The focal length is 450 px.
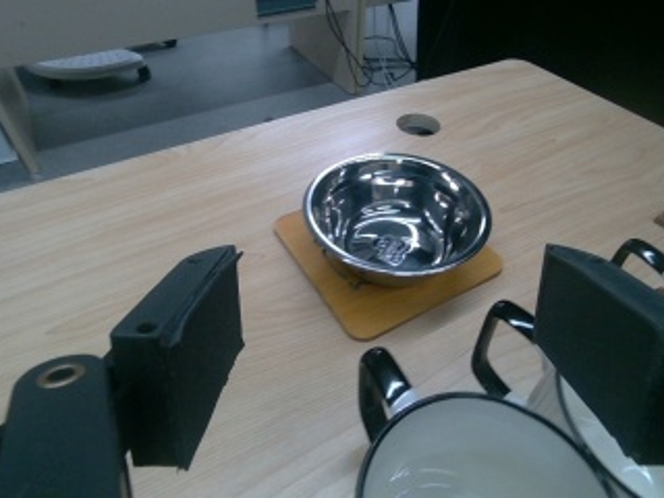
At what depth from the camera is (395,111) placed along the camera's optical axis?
0.525m

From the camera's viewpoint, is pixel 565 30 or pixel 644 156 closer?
pixel 644 156

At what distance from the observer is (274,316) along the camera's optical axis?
317mm

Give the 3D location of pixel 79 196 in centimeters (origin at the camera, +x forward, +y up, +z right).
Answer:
(40.9, 4.8, -22.7)

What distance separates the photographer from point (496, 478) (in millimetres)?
165

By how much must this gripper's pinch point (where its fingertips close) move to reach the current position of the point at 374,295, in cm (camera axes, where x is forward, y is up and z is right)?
(21.3, -2.7, 1.8)

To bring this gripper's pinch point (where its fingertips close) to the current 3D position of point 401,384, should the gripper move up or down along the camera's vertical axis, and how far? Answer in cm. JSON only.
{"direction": "down", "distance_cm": 5.0}

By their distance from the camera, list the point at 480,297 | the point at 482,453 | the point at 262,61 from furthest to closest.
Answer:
the point at 262,61 → the point at 480,297 → the point at 482,453

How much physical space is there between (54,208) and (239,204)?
16.0 centimetres

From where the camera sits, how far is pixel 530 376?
11.24 inches

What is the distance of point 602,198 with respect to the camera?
0.415 metres

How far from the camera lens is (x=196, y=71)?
1.914 metres

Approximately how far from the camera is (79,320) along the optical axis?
31.4cm

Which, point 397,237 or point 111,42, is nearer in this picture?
point 397,237

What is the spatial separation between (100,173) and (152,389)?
42.4 centimetres

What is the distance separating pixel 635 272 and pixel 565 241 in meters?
0.056

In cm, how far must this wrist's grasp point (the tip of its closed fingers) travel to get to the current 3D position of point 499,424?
9.7

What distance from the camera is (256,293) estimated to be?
1.088ft

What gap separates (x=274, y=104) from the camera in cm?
173.2

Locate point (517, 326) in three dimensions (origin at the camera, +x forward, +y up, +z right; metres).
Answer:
(0.212, -0.037, 0.089)

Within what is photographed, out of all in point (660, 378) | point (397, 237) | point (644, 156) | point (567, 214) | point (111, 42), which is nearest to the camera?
point (660, 378)

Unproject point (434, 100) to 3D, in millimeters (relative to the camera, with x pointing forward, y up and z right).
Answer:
(543, 180, 125)

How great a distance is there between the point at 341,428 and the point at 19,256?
286mm

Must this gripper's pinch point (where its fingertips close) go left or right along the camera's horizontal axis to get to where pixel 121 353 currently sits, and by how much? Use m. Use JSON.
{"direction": "left", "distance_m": 0.043}

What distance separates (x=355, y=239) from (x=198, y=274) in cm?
26.9

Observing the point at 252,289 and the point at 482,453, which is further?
the point at 252,289
